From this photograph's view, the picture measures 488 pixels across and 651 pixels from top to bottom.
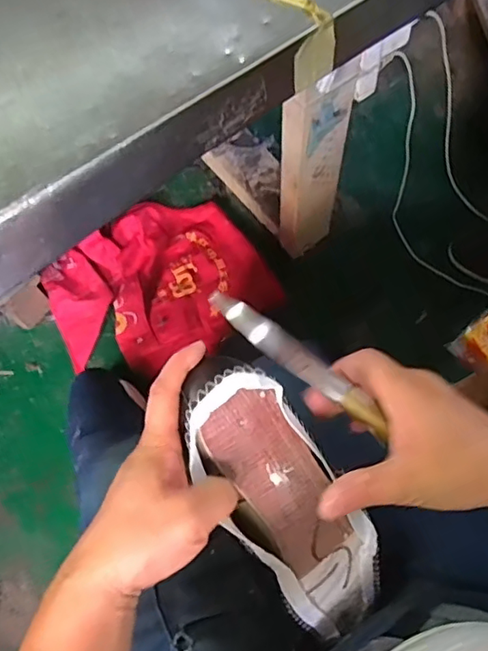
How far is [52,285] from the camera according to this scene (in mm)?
1078

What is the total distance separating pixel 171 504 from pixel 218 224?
88.5cm

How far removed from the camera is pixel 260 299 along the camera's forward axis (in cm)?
111.1

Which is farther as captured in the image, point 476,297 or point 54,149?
point 476,297

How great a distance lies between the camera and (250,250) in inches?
43.81

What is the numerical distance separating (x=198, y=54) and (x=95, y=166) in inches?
4.85

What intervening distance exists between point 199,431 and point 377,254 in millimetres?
795

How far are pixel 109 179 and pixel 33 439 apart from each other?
72.8 cm

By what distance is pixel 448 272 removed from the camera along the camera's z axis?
1098 mm

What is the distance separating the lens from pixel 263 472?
0.36 meters

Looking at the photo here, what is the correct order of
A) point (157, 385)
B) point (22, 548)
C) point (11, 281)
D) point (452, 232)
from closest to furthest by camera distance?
point (157, 385)
point (11, 281)
point (22, 548)
point (452, 232)

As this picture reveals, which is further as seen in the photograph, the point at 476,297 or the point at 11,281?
the point at 476,297

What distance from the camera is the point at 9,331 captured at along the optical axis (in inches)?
42.76

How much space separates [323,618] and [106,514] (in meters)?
0.21

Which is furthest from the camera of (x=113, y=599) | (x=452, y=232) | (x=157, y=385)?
(x=452, y=232)

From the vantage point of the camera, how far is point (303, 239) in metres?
1.04

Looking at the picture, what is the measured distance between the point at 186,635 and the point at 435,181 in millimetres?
915

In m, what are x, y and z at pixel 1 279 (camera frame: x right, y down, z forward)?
(-0.174, -0.031, 0.424)

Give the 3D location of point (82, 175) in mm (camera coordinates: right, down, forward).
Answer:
(-113, -105, 420)

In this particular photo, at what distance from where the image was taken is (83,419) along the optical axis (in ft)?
1.94

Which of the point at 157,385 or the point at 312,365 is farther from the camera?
the point at 157,385

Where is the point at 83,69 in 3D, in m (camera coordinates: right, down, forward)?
(-0.119, -0.192, 0.452)

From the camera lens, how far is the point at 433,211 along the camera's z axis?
3.520ft
